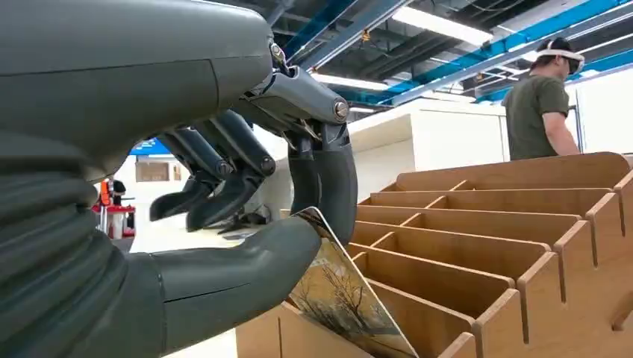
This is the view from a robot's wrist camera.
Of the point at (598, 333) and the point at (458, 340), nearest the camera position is the point at (458, 340).
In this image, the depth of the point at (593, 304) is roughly 133 mm.
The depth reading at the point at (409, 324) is 139 mm.
